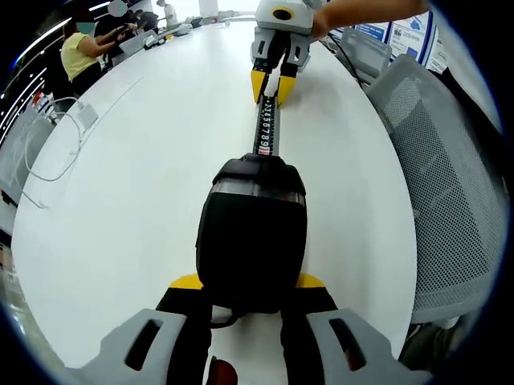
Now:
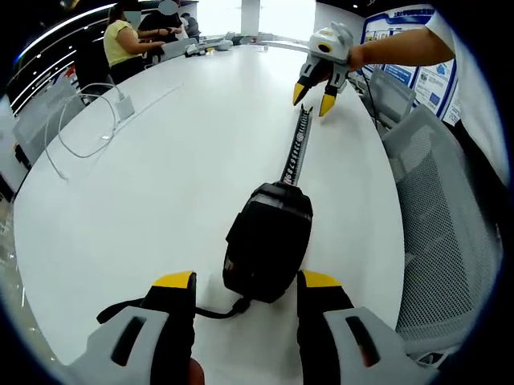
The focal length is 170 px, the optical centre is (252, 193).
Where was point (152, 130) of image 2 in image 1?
[117, 131]
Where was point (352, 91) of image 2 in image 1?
[327, 51]
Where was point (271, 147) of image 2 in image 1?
[245, 119]
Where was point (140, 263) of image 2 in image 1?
[128, 280]
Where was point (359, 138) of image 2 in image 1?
[341, 96]
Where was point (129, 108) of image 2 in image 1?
[92, 115]
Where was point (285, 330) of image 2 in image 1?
hidden
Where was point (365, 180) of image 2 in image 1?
[356, 140]
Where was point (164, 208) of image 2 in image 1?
[138, 213]
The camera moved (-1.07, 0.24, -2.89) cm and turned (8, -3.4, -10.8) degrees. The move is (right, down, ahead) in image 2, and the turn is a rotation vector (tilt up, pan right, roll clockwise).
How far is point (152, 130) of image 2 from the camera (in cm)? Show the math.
Same point in image 1: (117, 131)
Lens distortion: too large to triangulate
Estimated depth ~ 27.9 cm
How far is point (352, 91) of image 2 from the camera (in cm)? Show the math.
Same point in image 1: (327, 51)
Lens distortion: too large to triangulate
Estimated depth ~ 52.8 cm
